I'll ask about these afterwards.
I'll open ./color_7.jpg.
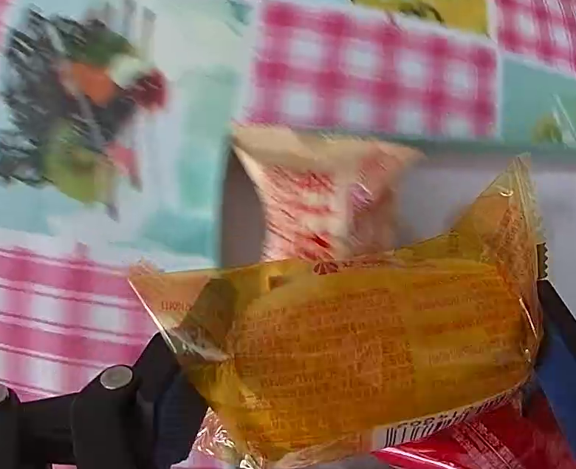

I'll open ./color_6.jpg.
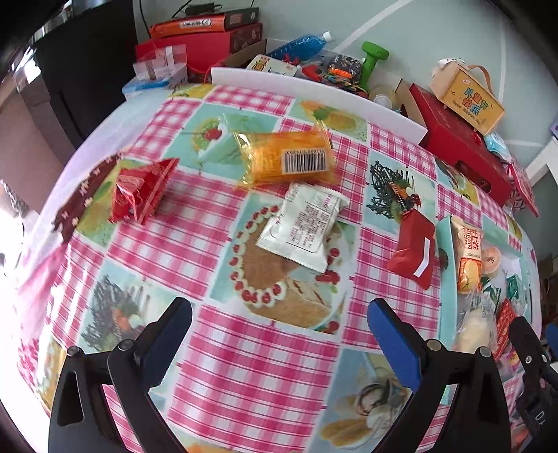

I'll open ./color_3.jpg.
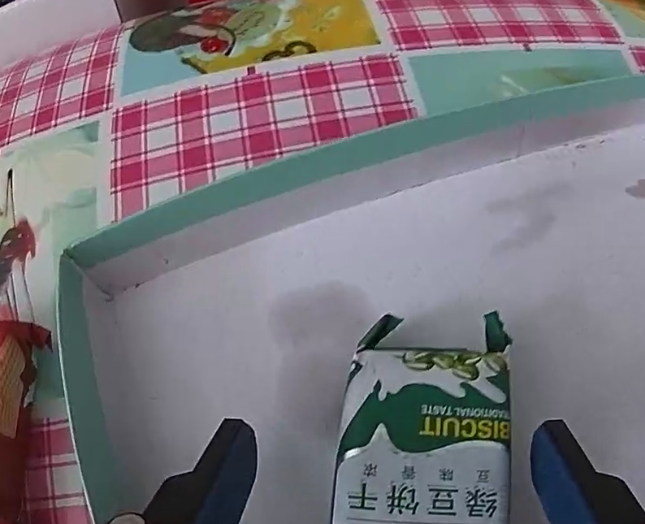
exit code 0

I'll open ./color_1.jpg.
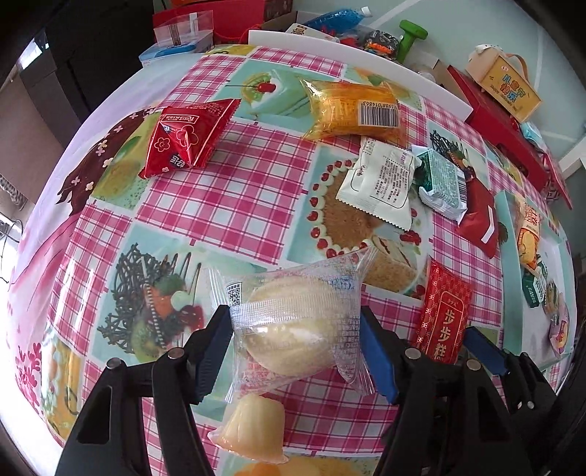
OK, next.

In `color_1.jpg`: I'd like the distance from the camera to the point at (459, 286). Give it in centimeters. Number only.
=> 15.0
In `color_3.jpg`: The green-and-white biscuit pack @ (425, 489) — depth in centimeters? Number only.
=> 10.2
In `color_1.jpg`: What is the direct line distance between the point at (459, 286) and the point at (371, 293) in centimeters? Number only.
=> 8.5
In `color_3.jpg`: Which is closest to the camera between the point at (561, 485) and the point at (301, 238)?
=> point at (561, 485)
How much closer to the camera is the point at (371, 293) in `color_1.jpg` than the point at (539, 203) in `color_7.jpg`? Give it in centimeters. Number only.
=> 5.4
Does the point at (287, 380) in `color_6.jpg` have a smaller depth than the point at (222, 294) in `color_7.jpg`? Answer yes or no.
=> no
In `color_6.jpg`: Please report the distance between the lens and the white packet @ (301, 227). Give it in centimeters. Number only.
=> 18.7
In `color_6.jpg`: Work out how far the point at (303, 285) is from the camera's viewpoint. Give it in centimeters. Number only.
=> 18.6
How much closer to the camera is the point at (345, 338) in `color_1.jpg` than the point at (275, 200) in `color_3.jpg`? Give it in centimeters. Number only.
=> 6.0
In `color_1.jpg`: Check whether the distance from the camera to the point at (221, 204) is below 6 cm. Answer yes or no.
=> no
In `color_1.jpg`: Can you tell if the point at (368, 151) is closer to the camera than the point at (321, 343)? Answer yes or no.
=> no
